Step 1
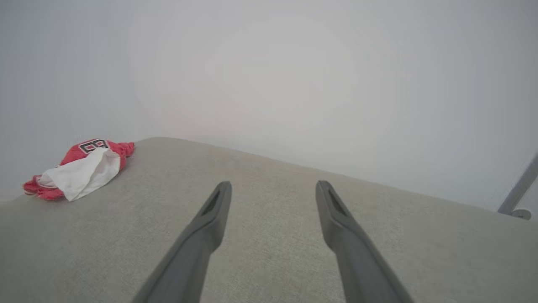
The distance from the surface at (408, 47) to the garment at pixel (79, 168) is 70 cm.
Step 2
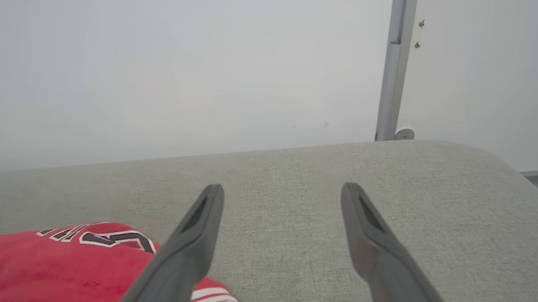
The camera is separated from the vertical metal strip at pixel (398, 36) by 55 cm.
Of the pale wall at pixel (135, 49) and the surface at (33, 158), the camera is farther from the surface at (33, 158).
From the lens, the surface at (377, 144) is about 44 cm away.
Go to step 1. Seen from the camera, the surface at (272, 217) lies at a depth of 32 cm.
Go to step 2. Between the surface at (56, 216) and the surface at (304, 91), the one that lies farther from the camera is the surface at (304, 91).
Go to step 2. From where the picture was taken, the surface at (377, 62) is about 54 cm away.
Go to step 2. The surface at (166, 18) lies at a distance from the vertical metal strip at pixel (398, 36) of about 42 cm.
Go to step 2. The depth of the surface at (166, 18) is 48 cm.
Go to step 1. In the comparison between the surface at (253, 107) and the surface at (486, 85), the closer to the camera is the surface at (486, 85).
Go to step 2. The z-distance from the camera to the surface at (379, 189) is 34 cm.
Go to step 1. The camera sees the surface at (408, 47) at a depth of 43 cm.
